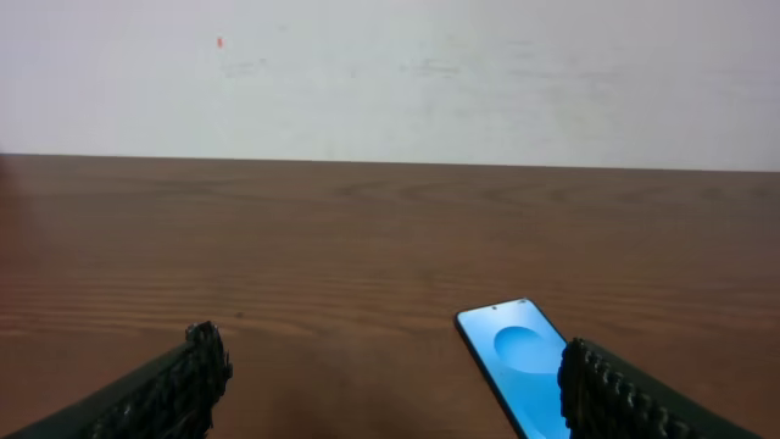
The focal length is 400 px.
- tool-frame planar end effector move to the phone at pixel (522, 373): Right 9.4 cm, then down 15.4 cm
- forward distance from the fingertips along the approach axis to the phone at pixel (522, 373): 13.7 cm
